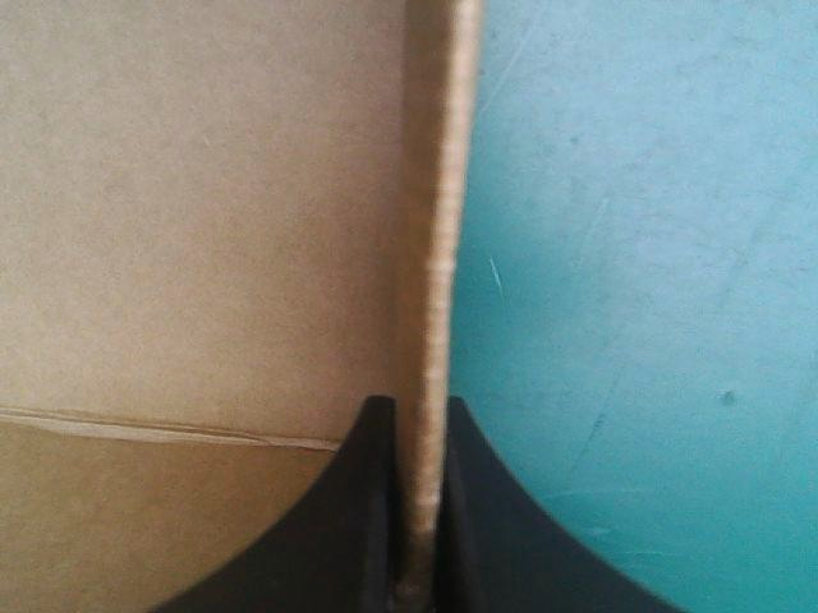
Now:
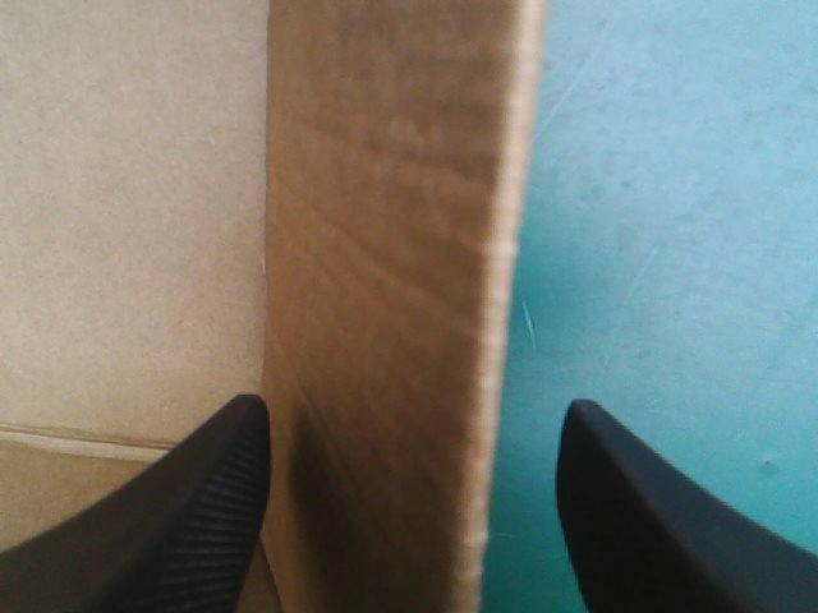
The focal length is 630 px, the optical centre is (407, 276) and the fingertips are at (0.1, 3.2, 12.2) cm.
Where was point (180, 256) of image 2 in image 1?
[179, 249]
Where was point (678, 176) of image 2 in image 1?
[621, 129]
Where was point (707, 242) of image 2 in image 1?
[653, 187]
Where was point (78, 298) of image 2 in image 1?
[84, 289]
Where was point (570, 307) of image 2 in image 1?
[532, 258]
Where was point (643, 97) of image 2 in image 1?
[583, 57]
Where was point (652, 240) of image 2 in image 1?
[602, 190]
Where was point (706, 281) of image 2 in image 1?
[655, 225]
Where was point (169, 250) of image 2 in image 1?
[168, 244]
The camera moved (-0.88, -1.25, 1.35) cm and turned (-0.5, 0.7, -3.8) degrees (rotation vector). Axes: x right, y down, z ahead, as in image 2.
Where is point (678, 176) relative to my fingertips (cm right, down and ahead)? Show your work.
In image 1: (621, 129)
Lens distortion: small
Corrected for the turn = (621, 129) rotated by (0.5, -0.7, 3.8) degrees = (622, 138)
Disparity in x = 622 - 678 = -56 px
Pixels from centre = 622 - 407 = 215 px
Depth = (focal length × move right - pixels from centre × move ahead) / disparity = (630 × (-0.88) - 215 × 1.35) / (-56) = (-554.4 - 290.25) / (-56) = -844.65 / (-56) = 15.1 cm
Right of the camera = (x - centre x) × depth / focal length = (678 - 407) × 15.1 / 630 = 6.5 cm
Down from the camera = (y - centre y) × depth / focal length = (176 - 276) × 15.1 / 630 = -2.4 cm
From the fingertips = (right, down, depth) - fingertips = (6.5, -2.4, 15.1) - (0.1, 3.2, 12.2) = (6.4, -5.6, 2.9) cm
Between the fingers? no
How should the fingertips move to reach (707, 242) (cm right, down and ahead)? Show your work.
In image 1: (653, 187)
Lens distortion: small
Corrected for the turn = (653, 187) rotated by (0.5, -0.7, 3.8) degrees = (650, 198)
Disparity in x = 650 - 707 = -57 px
Pixels from centre = 650 - 407 = 243 px
Depth = (focal length × move right - pixels from centre × move ahead) / disparity = (630 × (-0.88) - 243 × 1.35) / (-57) = (-554.4 - 328.05) / (-57) = -882.45 / (-57) = 15.5 cm
Right of the camera = (x - centre x) × depth / focal length = (707 - 407) × 15.5 / 630 = 7.4 cm
Down from the camera = (y - centre y) × depth / focal length = (242 - 276) × 15.5 / 630 = -0.8 cm
From the fingertips = (right, down, depth) - fingertips = (7.4, -0.8, 15.5) - (0.1, 3.2, 12.2) = (7.3, -4.0, 3.3) cm
Between the fingers? no
